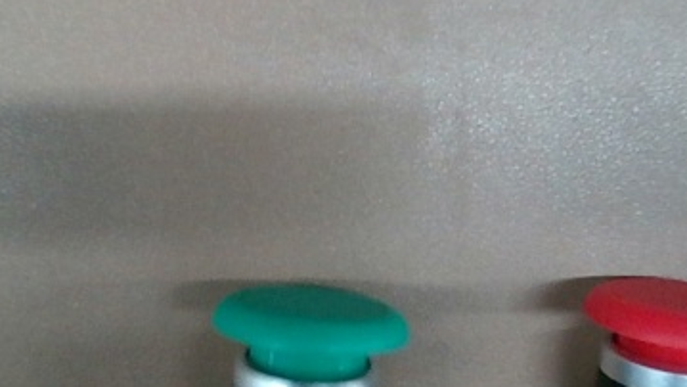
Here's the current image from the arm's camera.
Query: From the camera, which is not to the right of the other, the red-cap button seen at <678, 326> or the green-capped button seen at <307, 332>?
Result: the green-capped button
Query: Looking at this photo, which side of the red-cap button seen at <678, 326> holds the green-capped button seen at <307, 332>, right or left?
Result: left
